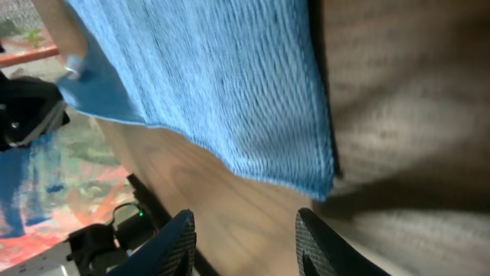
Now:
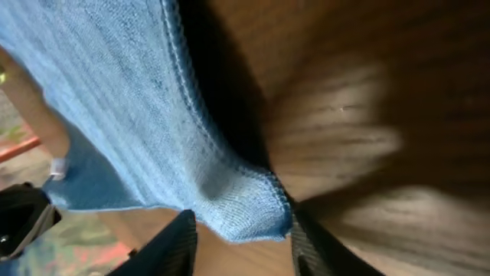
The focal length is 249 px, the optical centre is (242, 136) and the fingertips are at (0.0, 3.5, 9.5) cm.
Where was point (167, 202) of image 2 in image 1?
[170, 122]
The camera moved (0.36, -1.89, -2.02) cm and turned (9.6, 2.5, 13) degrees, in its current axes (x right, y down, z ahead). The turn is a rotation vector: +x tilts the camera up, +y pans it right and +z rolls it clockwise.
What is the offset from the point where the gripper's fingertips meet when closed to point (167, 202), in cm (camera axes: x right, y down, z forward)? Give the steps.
In image 1: (170, 122)
Lens distortion: small
Without the rotation = (170, 122) rotated by (-9.6, -2.5, -13) degrees = (161, 182)
Shift in y = 182 - 202 = -20 px
Pixels from centre = 182 - 136 = 46 px
Depth = (focal length · move down - pixels from centre · move ahead) / shift = (249 · (-1.89) - 46 · (-2.02)) / (-20) = (-470.61 - (-92.92)) / (-20) = -377.69 / (-20) = 18.9 cm
Right of the camera = (x - centre x) · depth / focal length = (167 - 242) · 18.9 / 249 = -5.7 cm
Down from the camera = (y - centre y) · depth / focal length = (202 - 136) · 18.9 / 249 = 5.0 cm
Offset = (right, down, depth) - fingertips = (-5.7, 5.0, 18.9) - (0.0, 3.5, 9.5) = (-5.7, 1.5, 9.4) cm
Would closing now pinch that exact spot? no
